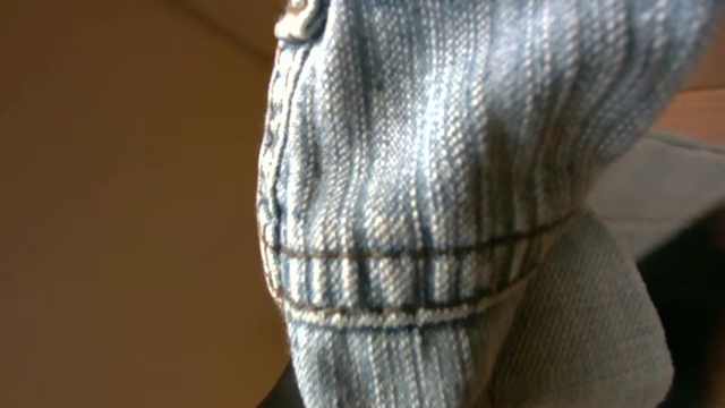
Operator: Estimate the distance from the camera to point x=156, y=152.
Robot: Its depth is about 45.1 cm.
Operator: Estimate the distance from the camera to point x=693, y=85.
Robot: Its depth is about 33.5 cm.
Operator: Estimate the distance from the camera to point x=125, y=198.
Robot: Its depth is about 43.7 cm.
Operator: Estimate the distance from the camera to point x=51, y=315.
Robot: Its depth is about 40.6 cm.
Operator: Estimate the distance from the camera to point x=220, y=54.
Robot: Its depth is about 48.2 cm.
Operator: Estimate the distance from the camera to point x=196, y=173.
Robot: Its depth is about 47.6 cm.
Operator: What depth would a depth sensor at the camera report for point x=82, y=376?
Robot: It's roughly 42.6 cm from the lens.
